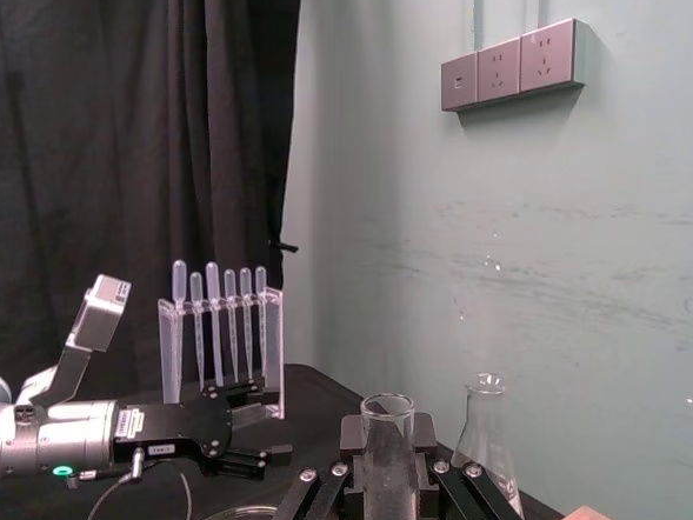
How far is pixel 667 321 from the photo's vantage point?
0.620m

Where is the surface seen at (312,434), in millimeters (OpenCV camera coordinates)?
(-47, 243, 642)

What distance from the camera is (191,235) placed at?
3.582ft

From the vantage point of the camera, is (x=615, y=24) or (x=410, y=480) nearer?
(x=410, y=480)

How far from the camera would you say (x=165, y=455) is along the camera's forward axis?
15.94 inches

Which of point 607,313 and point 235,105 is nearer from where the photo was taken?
point 607,313

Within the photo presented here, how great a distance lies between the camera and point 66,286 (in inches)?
44.42

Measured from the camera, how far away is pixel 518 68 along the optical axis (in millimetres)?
752

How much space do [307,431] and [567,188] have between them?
55.0 cm

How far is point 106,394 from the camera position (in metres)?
1.188

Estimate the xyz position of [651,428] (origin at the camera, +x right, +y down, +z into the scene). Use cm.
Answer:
(43.8, 24.3, 64.6)

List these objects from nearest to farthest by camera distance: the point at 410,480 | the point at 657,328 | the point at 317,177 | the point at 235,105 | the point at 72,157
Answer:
the point at 410,480, the point at 657,328, the point at 235,105, the point at 72,157, the point at 317,177

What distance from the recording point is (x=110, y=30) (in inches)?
44.36

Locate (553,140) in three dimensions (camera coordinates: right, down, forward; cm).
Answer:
(34.0, -19.6, 75.0)

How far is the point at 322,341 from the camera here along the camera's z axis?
1441 mm

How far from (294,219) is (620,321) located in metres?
1.063

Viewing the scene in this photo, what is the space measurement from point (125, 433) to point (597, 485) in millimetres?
706

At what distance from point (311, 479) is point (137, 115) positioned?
3.958ft

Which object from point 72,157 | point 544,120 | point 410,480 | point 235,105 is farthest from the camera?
point 72,157

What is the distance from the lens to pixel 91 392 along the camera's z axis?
3.846 feet

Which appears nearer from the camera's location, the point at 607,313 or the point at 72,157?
the point at 607,313

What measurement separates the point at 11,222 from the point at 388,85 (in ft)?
3.023

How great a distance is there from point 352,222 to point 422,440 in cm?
111.4
